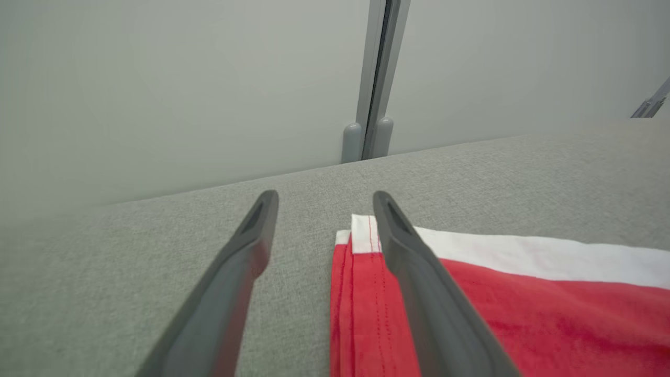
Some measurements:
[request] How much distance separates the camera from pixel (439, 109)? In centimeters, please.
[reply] It's about 57.4cm away.
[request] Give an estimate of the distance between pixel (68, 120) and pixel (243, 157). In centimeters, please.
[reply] Roughly 26.8cm in a straight line.
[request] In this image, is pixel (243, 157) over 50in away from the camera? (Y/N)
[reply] N
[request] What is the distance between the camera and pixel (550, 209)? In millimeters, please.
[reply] It's roughly 211mm from the lens.
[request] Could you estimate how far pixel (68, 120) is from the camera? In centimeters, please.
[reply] 36.9cm from the camera.
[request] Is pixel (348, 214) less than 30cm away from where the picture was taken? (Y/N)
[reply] Y
